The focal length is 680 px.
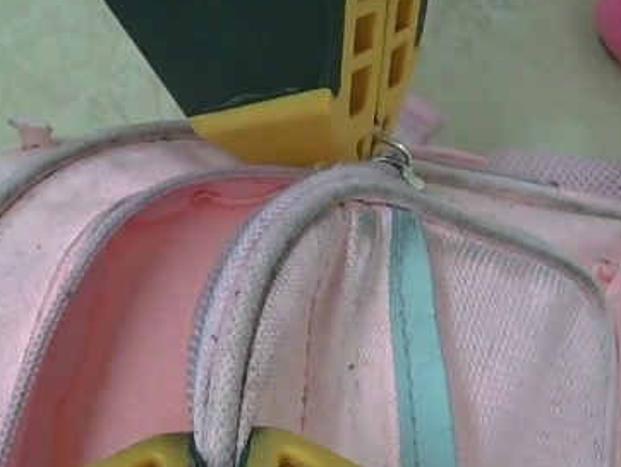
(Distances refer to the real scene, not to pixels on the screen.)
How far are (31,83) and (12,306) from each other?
233mm

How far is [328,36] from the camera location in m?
0.127

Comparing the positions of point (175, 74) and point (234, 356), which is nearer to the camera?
point (234, 356)

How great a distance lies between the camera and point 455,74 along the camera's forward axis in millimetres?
390

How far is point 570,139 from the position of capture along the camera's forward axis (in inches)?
15.29

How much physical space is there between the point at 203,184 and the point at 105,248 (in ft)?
0.090

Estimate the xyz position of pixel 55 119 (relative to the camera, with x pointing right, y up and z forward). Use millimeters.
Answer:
(-127, 57, 322)

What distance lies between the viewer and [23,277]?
13.2 centimetres

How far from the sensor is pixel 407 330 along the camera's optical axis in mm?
157

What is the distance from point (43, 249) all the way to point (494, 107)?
0.998 ft

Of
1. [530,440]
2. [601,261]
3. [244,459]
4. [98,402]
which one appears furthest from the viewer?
[601,261]

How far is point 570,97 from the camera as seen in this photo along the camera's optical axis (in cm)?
40.1

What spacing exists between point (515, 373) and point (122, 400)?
0.309ft

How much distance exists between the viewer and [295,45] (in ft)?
0.427

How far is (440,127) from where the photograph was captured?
372mm

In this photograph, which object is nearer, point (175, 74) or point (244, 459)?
point (244, 459)

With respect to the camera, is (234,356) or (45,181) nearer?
(234,356)

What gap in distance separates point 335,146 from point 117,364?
0.219 ft

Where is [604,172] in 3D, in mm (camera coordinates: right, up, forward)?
(102, 21, 251)

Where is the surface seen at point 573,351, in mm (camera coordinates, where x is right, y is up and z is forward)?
(67, -30, 184)

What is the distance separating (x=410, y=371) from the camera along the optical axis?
156 millimetres

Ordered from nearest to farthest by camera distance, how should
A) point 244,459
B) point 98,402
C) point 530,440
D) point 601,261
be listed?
point 244,459 → point 98,402 → point 530,440 → point 601,261
